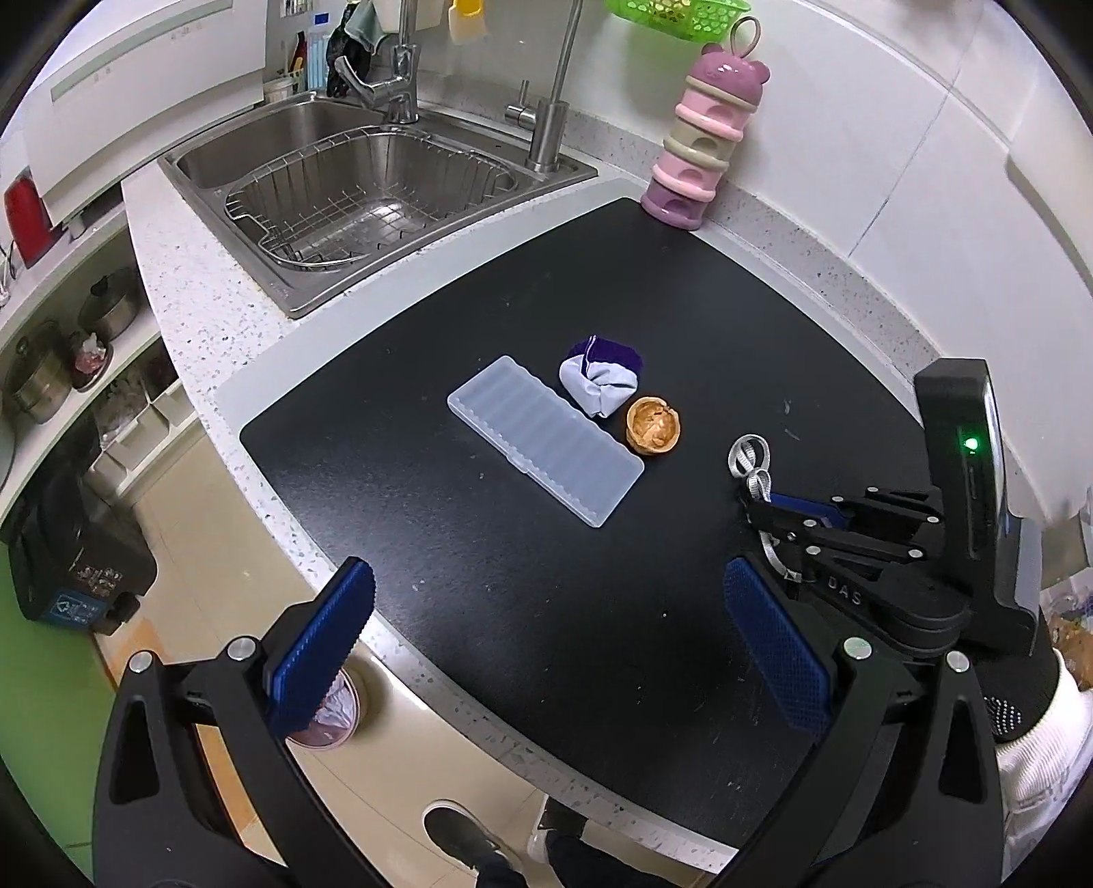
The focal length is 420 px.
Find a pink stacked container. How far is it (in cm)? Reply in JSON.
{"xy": [703, 137], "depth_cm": 31.1}
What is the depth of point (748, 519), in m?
0.235
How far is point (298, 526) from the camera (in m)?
0.188
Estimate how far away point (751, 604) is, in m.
0.090
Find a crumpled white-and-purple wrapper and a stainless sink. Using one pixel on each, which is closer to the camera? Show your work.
Crumpled white-and-purple wrapper: pixel (602, 376), depth ≈ 23.1 cm
Stainless sink: pixel (356, 184), depth ≈ 50.4 cm
Comparison: 23.1 < 50.4
Answer: crumpled white-and-purple wrapper
